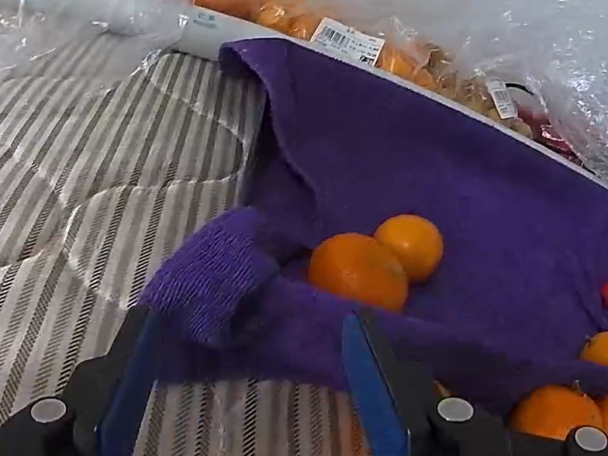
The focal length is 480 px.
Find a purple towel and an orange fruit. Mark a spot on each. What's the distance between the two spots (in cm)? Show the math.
Purple towel: pixel (351, 150), depth: about 28.5 cm
Orange fruit: pixel (351, 266), depth: about 17.0 cm
Difference across the image: about 5.9 cm
Depth difference = 28.5 - 17.0 = 11.5 cm
Distance = sqrt(difference across the image^2 + depth difference^2) = sqrt(5.9^2 + 11.5^2) = 12.9 cm
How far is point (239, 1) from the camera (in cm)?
38.5
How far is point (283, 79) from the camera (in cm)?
26.8
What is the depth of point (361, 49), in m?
0.376
